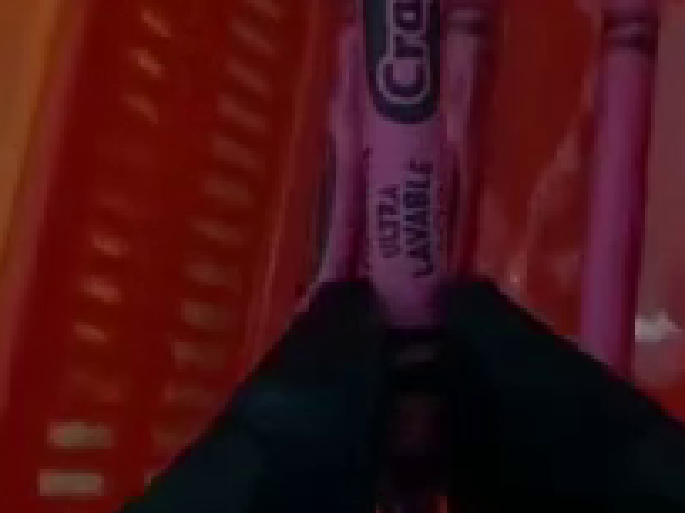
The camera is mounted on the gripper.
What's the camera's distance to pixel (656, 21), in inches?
6.9
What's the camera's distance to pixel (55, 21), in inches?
5.9
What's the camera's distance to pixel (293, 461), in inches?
2.7
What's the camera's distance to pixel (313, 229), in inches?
7.5
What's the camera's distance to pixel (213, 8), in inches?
7.0
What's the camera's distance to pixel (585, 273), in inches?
6.8
